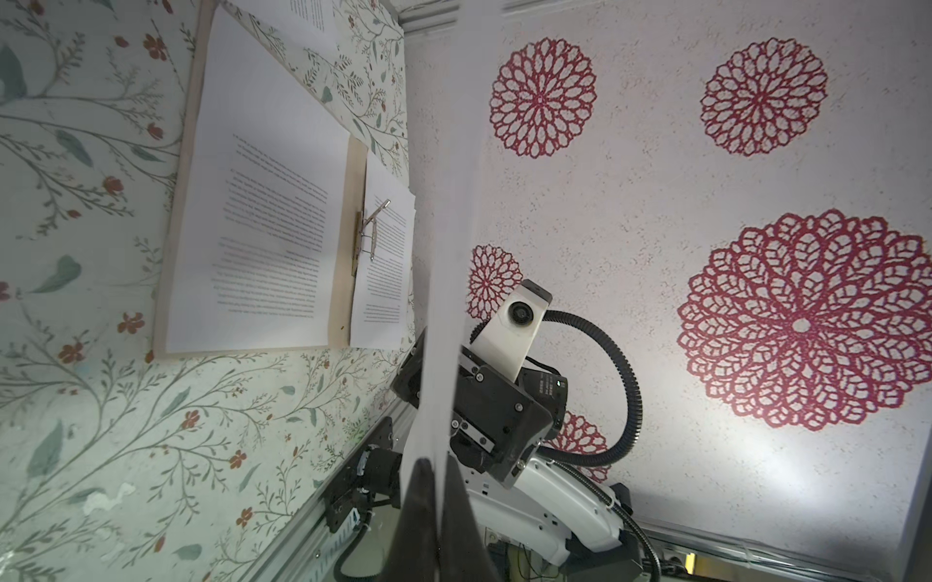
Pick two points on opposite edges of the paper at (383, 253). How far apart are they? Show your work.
Real size ≈ 31.6 cm
Endpoints: (377, 348), (389, 171)
Size in pixels = √((389 − 377)² + (348 − 171)²) = 177 px
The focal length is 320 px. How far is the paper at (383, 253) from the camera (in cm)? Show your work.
Distance = focal length × real size / size in pixels = 320 × 31.6 / 177 = 57.1 cm
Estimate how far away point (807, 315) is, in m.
0.590
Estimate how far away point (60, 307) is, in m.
0.209
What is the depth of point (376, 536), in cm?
62.3
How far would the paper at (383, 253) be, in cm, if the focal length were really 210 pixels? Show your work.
Distance = focal length × real size / size in pixels = 210 × 31.6 / 177 = 37.5 cm
